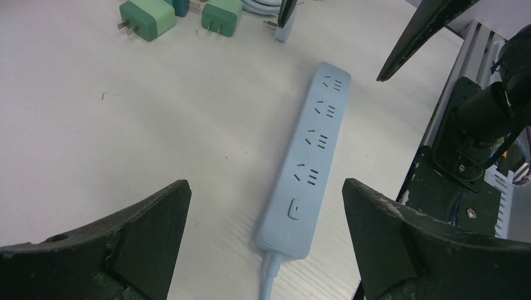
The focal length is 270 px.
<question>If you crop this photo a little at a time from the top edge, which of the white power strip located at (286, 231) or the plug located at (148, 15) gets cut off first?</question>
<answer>the plug</answer>
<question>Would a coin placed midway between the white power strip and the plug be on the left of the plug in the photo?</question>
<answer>no</answer>
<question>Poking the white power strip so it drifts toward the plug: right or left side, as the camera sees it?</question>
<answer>right</answer>
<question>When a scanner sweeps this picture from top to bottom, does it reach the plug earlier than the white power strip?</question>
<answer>yes</answer>
